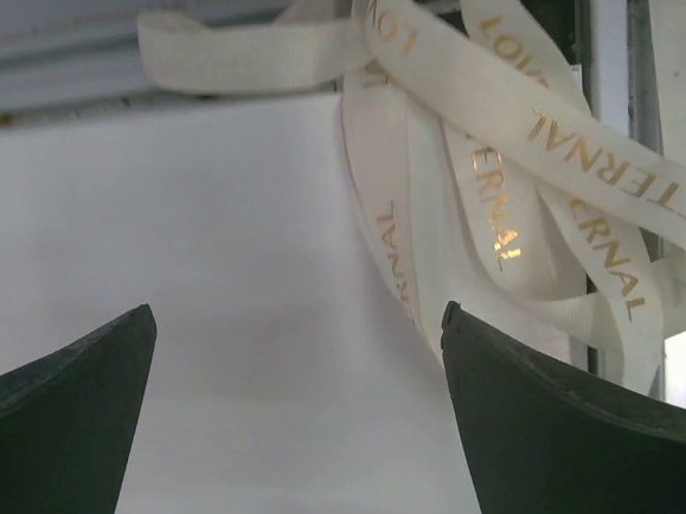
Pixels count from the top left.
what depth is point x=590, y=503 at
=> Maybe 3.0 inches.
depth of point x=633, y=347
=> I'd say 6.7 inches.
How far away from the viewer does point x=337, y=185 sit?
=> Point x=337, y=185 sits about 7.8 inches away.
